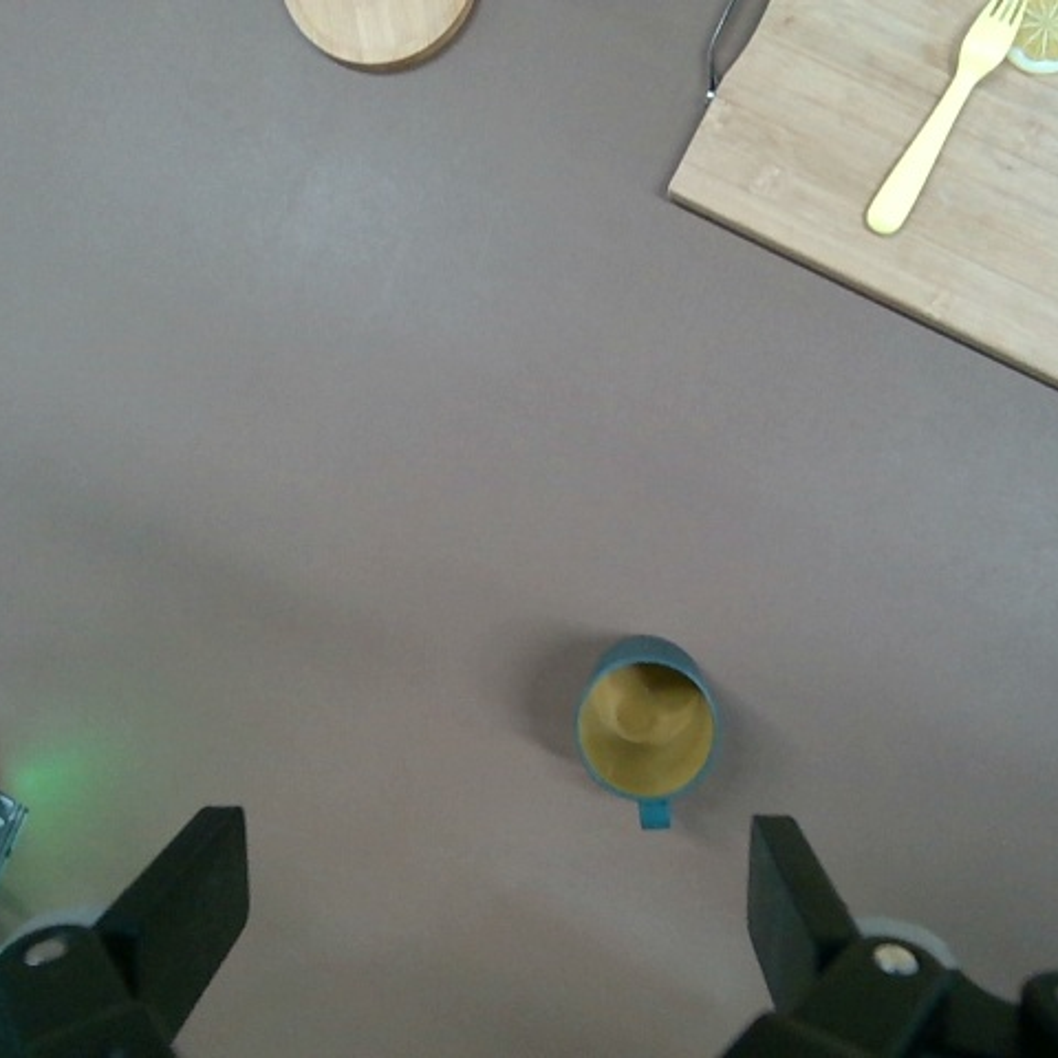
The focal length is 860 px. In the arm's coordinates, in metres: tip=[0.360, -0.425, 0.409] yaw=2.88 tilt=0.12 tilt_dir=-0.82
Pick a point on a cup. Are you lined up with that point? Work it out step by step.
Cup: at (646, 715)
Going straight down, the gripper lands at: (601, 613)
Gap right in the picture: about 0.029 m
Gap up in the picture: about -0.067 m
Picture right, in the arm's axes = (cos(yaw), sin(yaw)) = (cos(2.88), sin(2.88)) = (-0.966, 0.259)
Picture up, in the arm's axes = (-sin(yaw), cos(yaw)) = (-0.259, -0.966)
Move = gap right * picture right + gap up * picture up = 0.029 * (-0.966, 0.259) + (-0.067) * (-0.259, -0.966) = (-0.011, 0.072) m
New position = tip + move = (0.360, -0.425) + (-0.011, 0.072) = (0.349, -0.353) m
Distance to move = sqrt((-0.011)^2 + 0.072^2) = 0.073 m
Lined up (within 0.02 m)? 0.073 >= 0.02, so no
